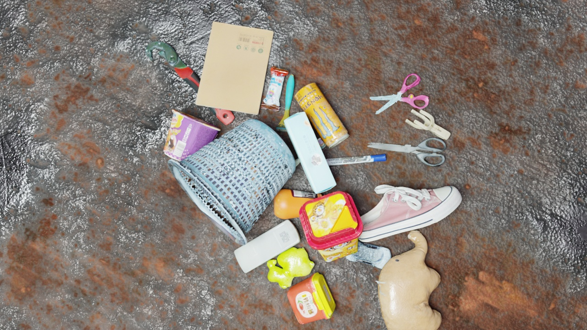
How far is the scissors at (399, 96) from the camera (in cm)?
96.7
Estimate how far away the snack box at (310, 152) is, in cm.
91.1
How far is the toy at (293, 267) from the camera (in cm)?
93.3
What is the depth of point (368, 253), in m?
0.915
